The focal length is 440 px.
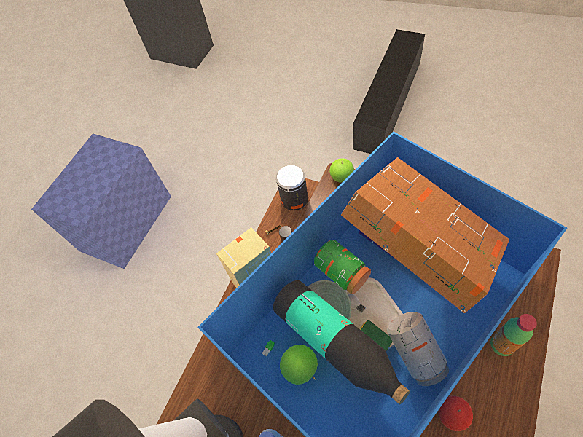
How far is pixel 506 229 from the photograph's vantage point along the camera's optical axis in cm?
95.7

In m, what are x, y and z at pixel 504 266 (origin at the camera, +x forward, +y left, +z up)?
(1.036, -0.501, -0.114)

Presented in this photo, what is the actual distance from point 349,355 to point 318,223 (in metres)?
0.287

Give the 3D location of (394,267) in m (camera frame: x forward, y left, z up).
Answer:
(1.065, -0.249, -0.119)

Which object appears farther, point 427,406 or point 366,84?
point 366,84

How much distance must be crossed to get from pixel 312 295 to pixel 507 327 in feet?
1.263

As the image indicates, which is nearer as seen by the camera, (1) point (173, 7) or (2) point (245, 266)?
(2) point (245, 266)

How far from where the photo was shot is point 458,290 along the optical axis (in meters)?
0.743

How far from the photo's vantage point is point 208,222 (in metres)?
2.299

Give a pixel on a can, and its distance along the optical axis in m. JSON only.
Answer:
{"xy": [292, 187], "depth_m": 1.091}

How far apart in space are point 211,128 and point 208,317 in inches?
78.28

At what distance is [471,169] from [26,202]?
8.044ft

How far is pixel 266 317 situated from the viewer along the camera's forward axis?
3.393 feet

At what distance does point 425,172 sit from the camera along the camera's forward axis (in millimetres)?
1016

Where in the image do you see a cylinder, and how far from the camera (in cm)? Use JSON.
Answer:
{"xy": [285, 232], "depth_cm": 110.5}

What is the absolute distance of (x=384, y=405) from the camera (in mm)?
910

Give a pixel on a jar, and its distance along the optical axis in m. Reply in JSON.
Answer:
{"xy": [342, 266], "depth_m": 0.933}

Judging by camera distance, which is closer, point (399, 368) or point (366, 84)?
point (399, 368)

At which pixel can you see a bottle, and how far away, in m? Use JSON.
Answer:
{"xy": [513, 334], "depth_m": 0.845}

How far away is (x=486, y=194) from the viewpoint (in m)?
0.925

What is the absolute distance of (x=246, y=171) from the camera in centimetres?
244.6
